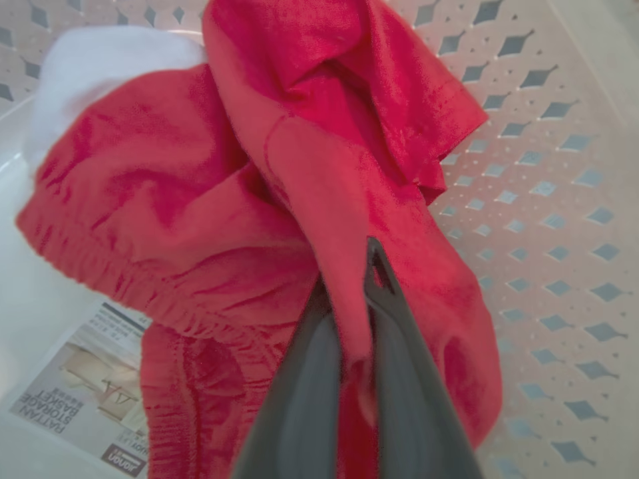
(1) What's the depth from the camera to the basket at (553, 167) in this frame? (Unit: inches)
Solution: ~4.1 inches
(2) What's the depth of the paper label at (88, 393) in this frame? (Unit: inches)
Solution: ~5.3 inches
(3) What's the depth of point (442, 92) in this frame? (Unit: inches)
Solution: ~4.3 inches
